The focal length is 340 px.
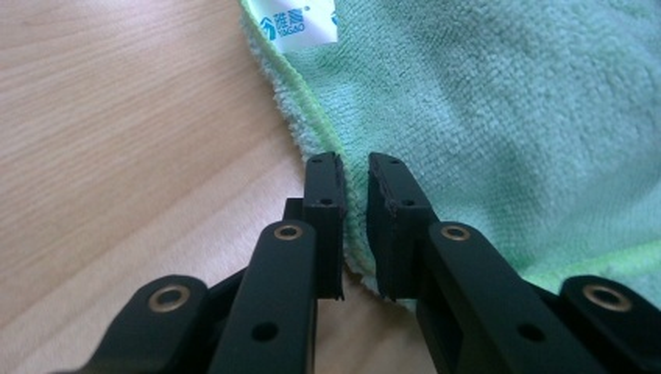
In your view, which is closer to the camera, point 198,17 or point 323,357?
point 323,357

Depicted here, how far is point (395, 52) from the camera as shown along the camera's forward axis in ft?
0.382

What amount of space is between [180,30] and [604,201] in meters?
0.162

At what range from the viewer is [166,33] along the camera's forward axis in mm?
138

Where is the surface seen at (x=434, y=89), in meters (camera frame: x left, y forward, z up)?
(-0.034, 0.109, 0.031)

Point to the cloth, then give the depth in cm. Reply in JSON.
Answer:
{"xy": [505, 117], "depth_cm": 10.2}

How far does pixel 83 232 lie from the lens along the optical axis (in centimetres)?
10.2

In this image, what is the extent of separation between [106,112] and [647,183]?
0.571ft

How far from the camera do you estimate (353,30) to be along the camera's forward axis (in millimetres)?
120

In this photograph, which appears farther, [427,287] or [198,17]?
[198,17]

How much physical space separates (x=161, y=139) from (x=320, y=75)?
0.060m

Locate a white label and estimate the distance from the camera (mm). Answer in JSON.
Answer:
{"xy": [301, 19], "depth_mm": 122}

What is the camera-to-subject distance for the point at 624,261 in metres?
0.092

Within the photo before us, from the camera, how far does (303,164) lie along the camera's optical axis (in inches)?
4.45

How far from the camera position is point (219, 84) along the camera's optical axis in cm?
12.9

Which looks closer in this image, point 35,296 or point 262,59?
point 35,296

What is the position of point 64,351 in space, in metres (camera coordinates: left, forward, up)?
(0.070, 0.089, -0.044)

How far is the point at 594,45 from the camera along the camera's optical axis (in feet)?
0.363

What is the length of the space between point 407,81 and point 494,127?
32mm
